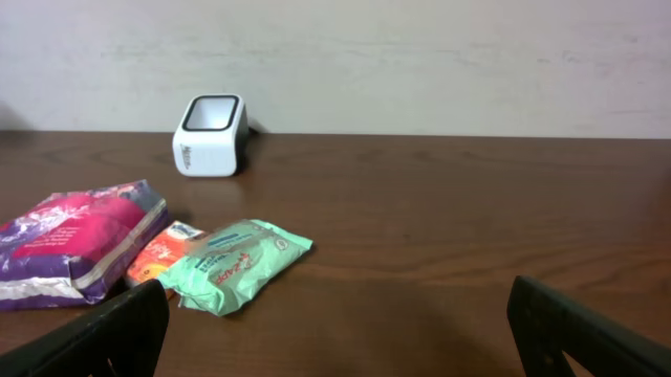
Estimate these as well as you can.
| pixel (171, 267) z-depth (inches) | 11.3 |
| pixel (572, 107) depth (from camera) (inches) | 21.6 |
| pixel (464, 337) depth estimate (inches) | 10.4 |
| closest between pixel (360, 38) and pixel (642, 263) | pixel (642, 263) |
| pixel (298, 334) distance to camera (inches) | 10.7 |
